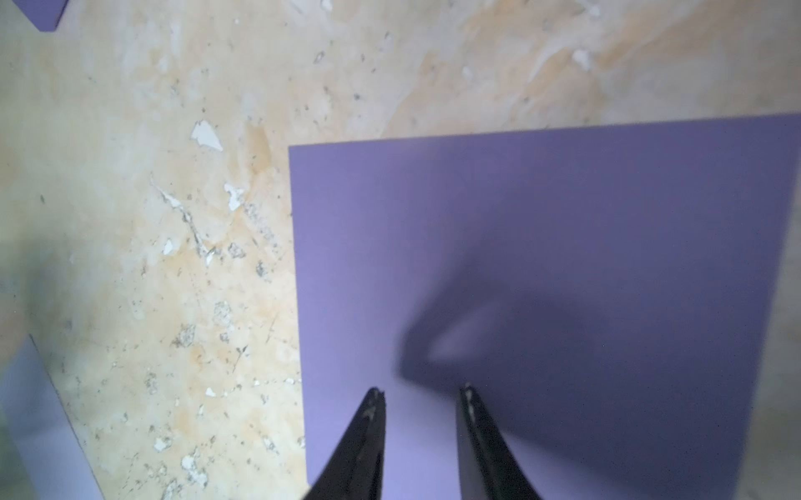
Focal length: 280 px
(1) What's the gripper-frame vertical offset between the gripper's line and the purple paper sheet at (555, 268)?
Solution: 5 centimeters up.
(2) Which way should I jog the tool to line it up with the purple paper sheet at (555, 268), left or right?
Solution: Right.
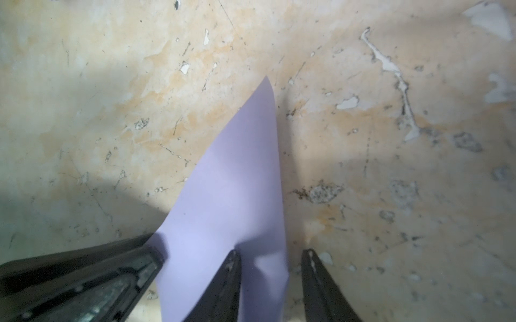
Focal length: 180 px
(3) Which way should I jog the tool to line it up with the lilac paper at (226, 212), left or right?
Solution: Left.
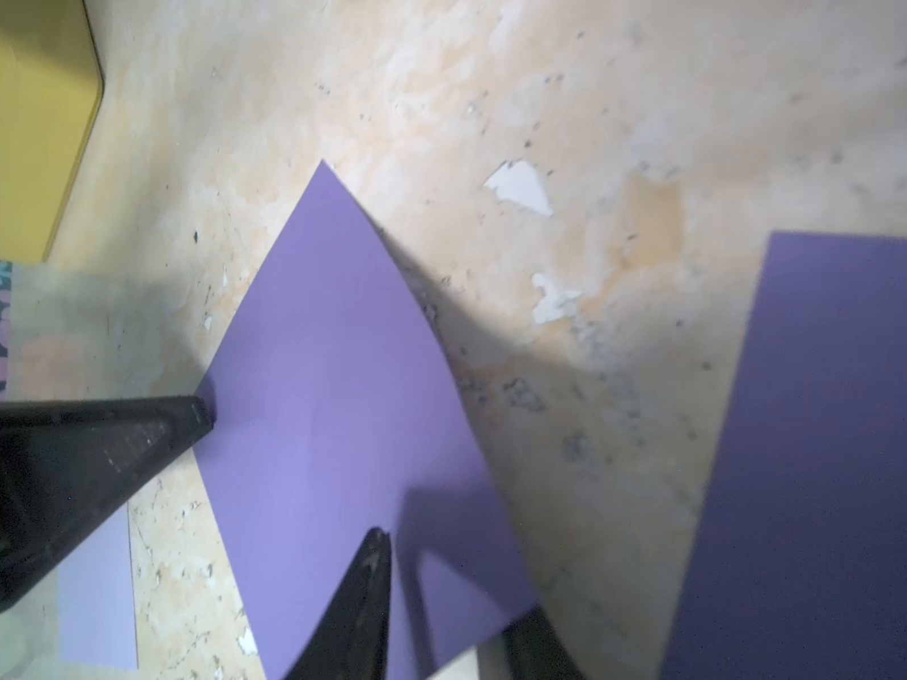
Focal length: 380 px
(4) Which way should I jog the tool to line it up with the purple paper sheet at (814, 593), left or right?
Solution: Right.
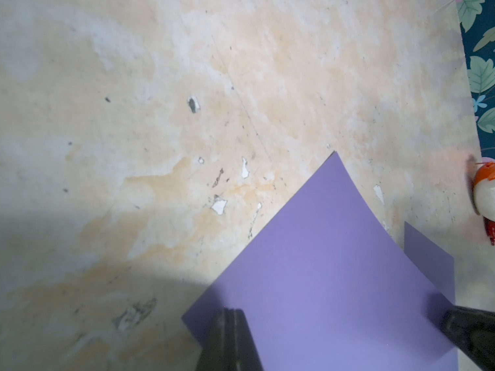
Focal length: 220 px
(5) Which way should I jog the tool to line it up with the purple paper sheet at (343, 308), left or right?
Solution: Right.
